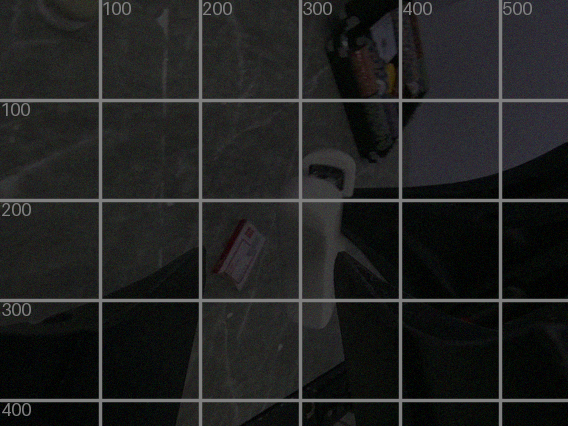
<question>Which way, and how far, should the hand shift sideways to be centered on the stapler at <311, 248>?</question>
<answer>1.9 cm to the right</answer>
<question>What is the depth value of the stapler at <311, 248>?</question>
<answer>16.6 cm</answer>
